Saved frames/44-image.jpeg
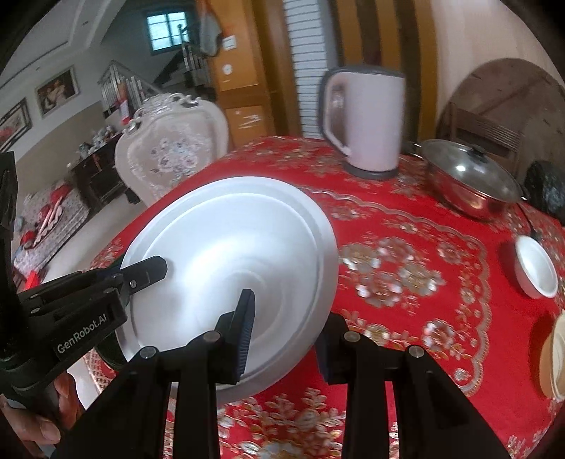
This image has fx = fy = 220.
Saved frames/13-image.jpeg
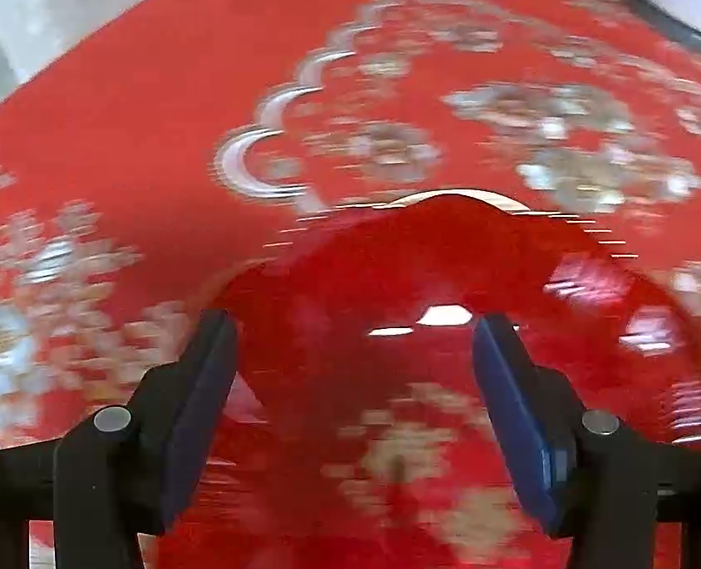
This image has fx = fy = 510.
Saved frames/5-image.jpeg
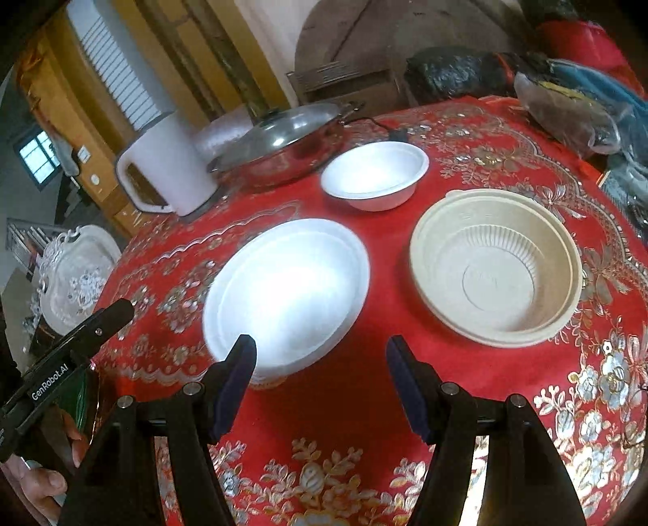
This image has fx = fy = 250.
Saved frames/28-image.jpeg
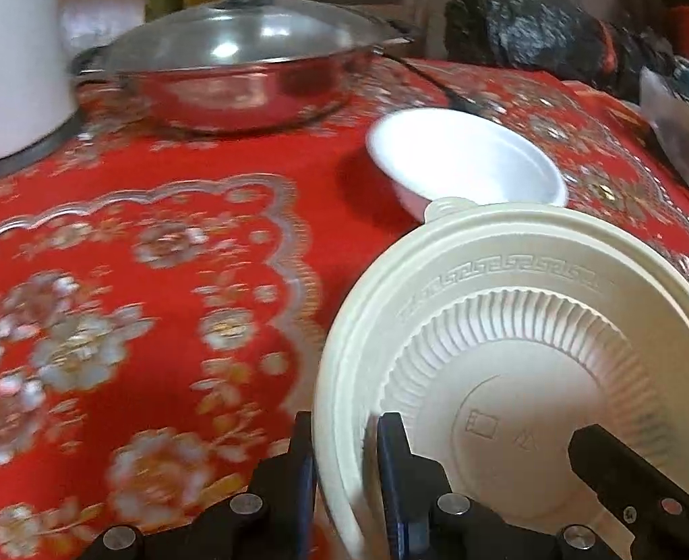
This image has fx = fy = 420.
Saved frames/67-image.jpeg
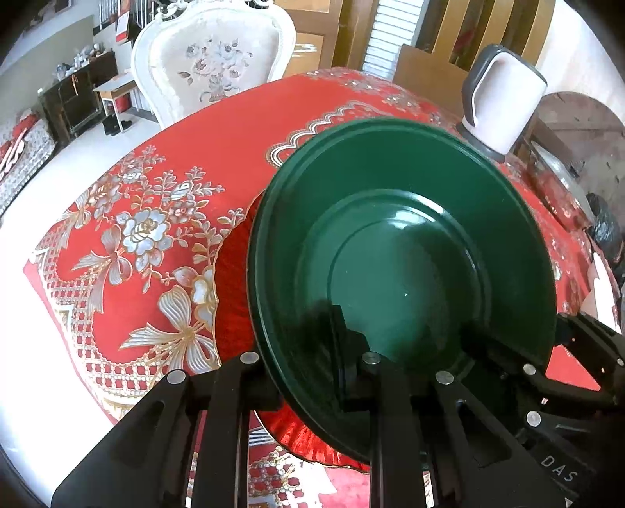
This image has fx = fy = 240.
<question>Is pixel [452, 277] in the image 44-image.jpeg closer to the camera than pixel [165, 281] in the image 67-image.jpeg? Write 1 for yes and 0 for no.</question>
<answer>0</answer>
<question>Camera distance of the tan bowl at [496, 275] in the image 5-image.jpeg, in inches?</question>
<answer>about 7.2 in</answer>
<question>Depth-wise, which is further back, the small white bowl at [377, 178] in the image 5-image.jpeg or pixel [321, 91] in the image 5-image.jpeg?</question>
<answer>pixel [321, 91] in the image 5-image.jpeg</answer>
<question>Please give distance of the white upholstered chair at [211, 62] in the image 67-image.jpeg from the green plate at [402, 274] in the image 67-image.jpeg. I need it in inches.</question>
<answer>about 28.6 in</answer>
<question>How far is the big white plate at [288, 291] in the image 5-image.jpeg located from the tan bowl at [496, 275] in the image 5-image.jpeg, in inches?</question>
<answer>about 7.8 in</answer>
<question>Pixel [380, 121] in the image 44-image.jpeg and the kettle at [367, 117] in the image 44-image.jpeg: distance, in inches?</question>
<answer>about 1.1 in</answer>
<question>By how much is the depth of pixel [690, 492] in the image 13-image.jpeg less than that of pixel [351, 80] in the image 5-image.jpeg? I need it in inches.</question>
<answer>24.5 in</answer>
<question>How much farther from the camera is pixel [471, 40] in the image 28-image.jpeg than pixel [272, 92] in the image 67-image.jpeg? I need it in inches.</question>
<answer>10.7 in</answer>
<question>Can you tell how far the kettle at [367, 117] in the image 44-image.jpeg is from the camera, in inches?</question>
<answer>about 13.8 in</answer>
